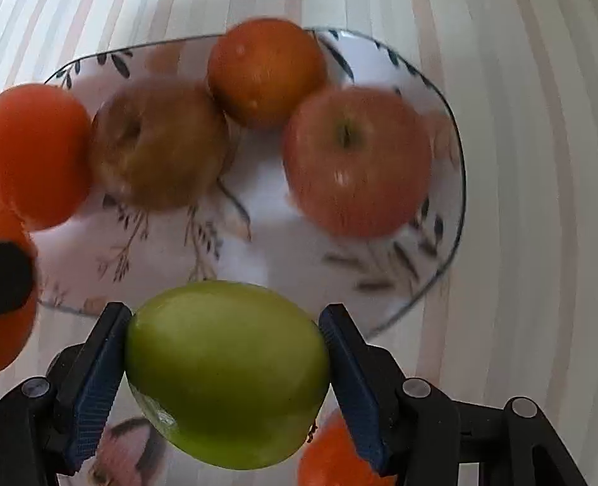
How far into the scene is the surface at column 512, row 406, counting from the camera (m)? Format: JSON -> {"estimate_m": 0.073}
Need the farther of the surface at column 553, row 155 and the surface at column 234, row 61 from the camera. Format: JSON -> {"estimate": "surface at column 553, row 155"}
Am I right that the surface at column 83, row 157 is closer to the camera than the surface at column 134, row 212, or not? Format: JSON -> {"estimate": true}
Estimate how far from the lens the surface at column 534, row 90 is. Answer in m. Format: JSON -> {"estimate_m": 0.194}
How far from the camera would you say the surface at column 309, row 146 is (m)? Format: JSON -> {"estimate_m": 0.135}
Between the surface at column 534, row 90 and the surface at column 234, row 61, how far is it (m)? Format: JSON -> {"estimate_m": 0.179}
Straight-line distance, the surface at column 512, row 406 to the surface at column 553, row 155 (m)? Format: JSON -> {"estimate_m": 0.173}
